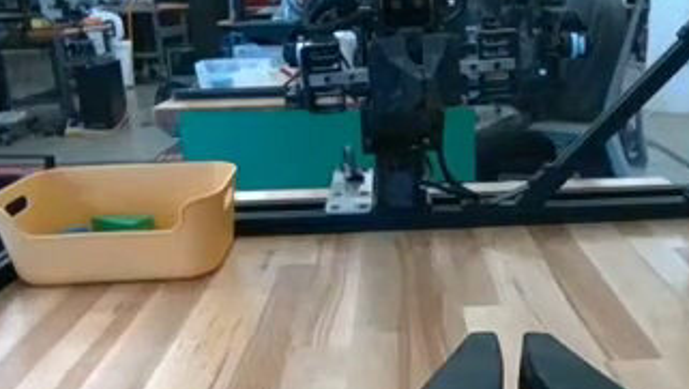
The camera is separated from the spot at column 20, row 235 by 650 millimeters.
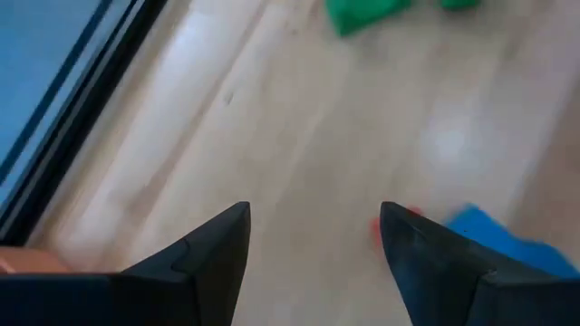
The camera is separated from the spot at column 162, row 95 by 251 millimeters.
